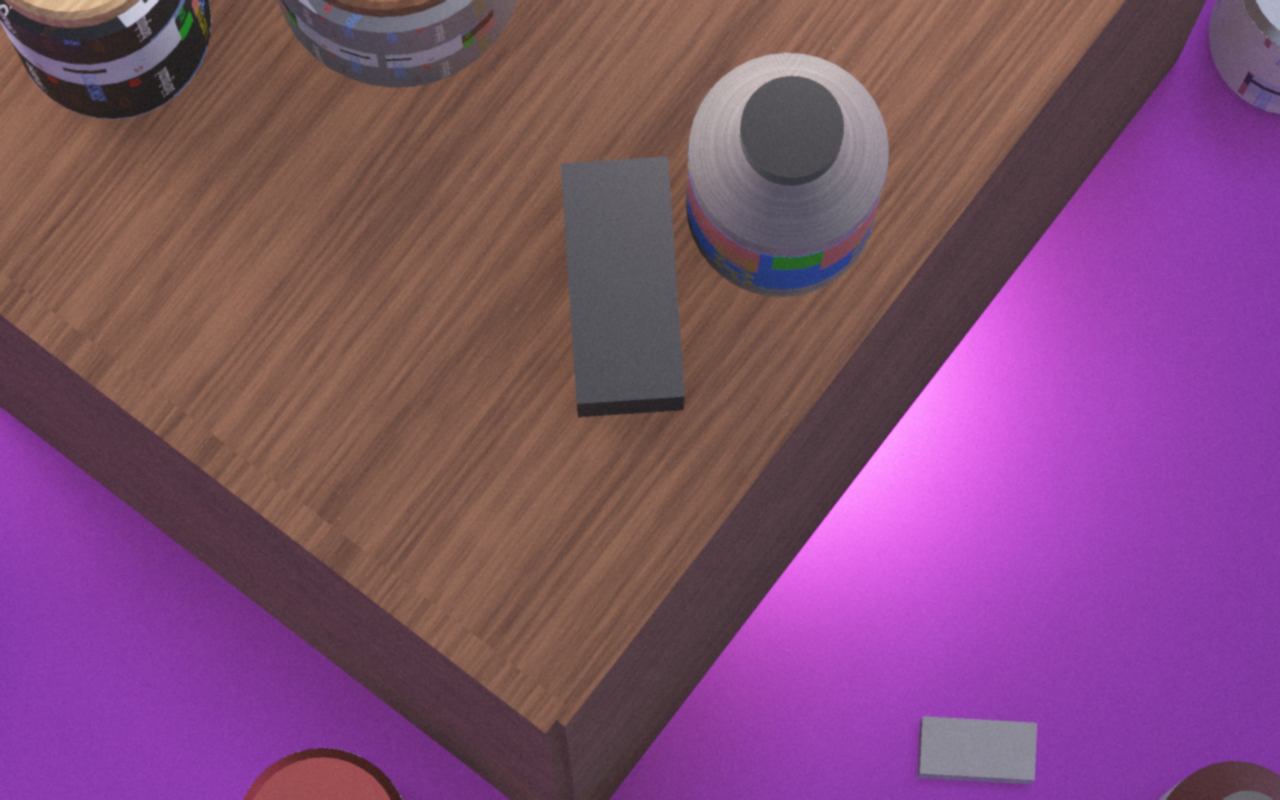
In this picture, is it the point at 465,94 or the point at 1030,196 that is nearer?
the point at 465,94

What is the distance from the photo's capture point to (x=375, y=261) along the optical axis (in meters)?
1.761

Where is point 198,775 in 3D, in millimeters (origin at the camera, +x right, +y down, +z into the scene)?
(-176, 150, 2266)

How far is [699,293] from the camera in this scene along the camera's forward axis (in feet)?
5.774

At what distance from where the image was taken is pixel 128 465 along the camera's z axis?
2019 millimetres

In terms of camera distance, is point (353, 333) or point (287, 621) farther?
point (287, 621)

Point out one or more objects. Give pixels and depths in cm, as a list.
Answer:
- bottle [785, 174]: 163.7 cm

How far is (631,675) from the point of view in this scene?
1.858 m

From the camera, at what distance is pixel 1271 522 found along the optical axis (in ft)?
7.484

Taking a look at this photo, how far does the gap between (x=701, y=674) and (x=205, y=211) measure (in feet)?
1.752

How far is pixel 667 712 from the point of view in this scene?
2211mm

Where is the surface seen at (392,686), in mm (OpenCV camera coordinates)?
(-92, 107, 2117)

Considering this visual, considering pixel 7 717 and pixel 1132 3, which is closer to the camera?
pixel 1132 3

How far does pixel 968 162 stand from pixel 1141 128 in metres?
0.548

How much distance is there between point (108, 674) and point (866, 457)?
1.036 ft

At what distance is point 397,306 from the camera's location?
175.9 centimetres

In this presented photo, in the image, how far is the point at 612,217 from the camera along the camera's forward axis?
1732 mm

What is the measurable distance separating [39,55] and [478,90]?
156 millimetres
